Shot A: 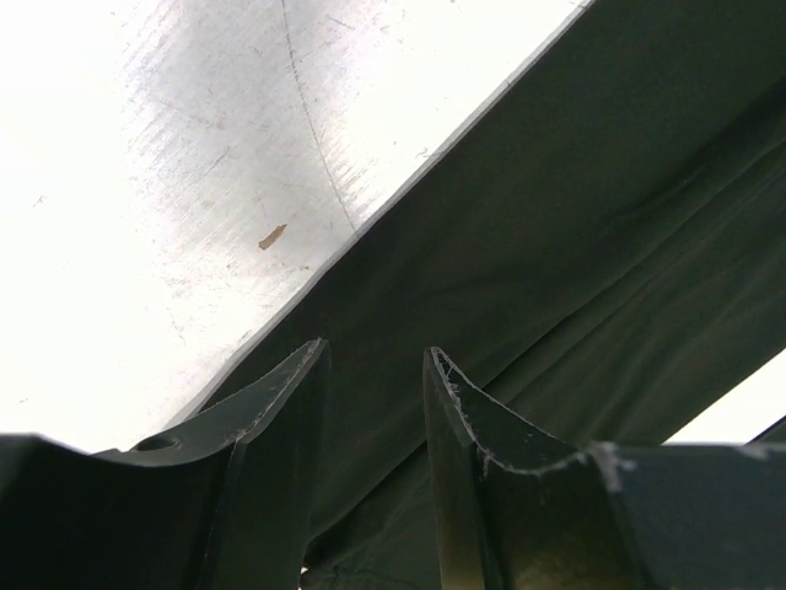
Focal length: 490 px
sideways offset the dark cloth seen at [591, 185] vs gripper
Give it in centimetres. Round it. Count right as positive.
+8

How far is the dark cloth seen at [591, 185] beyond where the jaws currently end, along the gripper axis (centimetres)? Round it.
8

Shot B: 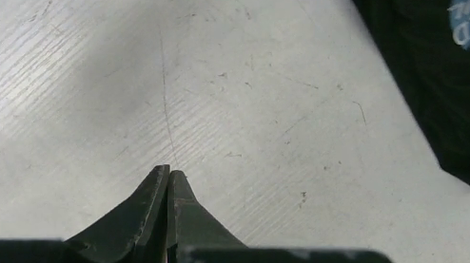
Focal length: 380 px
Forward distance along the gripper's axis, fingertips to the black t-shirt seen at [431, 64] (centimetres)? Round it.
10

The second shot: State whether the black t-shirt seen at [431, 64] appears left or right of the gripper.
right

